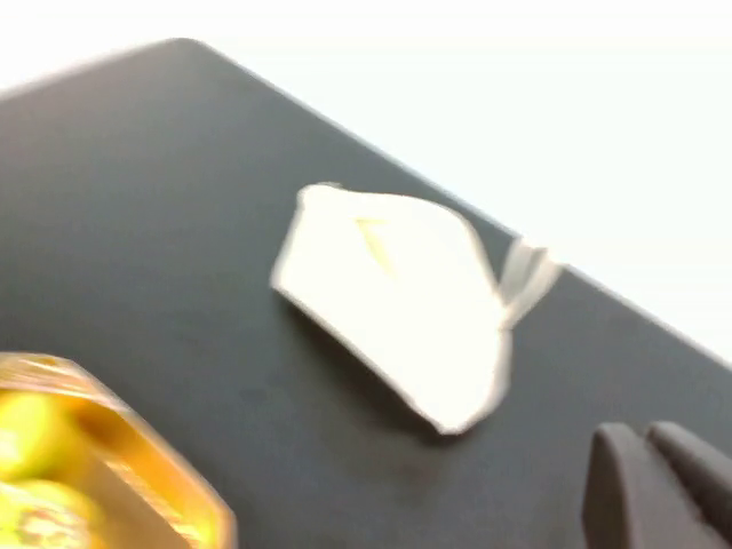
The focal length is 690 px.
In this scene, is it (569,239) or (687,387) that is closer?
(687,387)

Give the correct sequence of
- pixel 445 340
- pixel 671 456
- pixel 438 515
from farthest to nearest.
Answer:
pixel 445 340 → pixel 438 515 → pixel 671 456

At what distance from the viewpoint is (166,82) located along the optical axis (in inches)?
30.02

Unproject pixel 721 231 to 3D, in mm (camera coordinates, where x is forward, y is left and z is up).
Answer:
(609, -311, 50)

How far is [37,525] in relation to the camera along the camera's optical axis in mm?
355

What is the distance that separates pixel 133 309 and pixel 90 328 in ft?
0.112

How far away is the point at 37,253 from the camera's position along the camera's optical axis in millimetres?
546

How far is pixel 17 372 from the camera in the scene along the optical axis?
41.8 cm

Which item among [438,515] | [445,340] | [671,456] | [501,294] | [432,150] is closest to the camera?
[671,456]

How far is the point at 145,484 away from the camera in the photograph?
419mm

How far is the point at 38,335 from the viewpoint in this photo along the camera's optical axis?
48.9 centimetres

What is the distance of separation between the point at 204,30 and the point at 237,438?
59.0 centimetres

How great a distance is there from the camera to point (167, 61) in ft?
2.614

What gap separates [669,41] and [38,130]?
56.3cm

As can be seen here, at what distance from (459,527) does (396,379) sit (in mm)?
111

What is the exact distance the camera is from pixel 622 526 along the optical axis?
0.093 meters

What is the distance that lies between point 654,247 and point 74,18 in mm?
674

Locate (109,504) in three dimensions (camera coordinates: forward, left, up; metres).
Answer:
(0.408, 0.149, -0.126)

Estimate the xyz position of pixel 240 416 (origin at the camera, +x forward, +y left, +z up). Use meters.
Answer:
(0.474, 0.084, -0.087)

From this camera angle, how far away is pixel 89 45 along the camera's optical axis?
2.620 feet

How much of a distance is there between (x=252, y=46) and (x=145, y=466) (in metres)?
0.570

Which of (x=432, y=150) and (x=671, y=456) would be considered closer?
(x=671, y=456)
